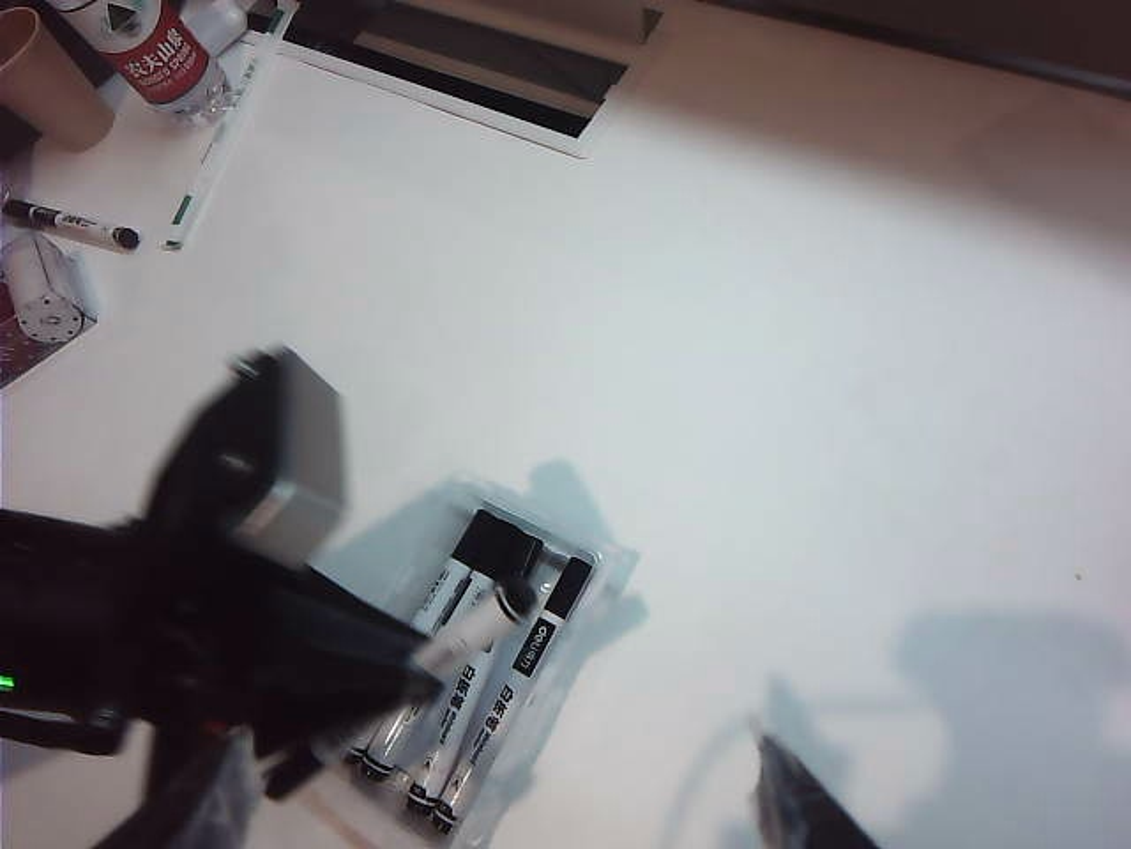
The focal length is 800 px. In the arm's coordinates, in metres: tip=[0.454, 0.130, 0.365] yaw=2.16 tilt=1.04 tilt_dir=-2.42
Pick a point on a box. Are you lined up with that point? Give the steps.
Box: at (601, 593)
Spot straight below the gripper: (715, 815)
Offset right in the picture ≈ -0.053 m
Offset up in the picture ≈ 0.104 m
Picture right, in the arm's axes = (cos(yaw), sin(yaw)) = (cos(2.16), sin(2.16)) = (-0.556, 0.831)
Picture up, in the arm's axes = (-sin(yaw), cos(yaw)) = (-0.831, -0.556)
Move = offset right × picture right + offset up × picture up = -0.053 × (-0.556, 0.831) + 0.104 × (-0.831, -0.556) = (-0.057, -0.102) m
Target = tip + move = (0.454, 0.130) + (-0.057, -0.102) = (0.397, 0.028) m
Length of the move = √((-0.057)² + (-0.102)²) = 0.117 m
Lined up (within 0.02 m)? 0.117 ≥ 0.02, so no
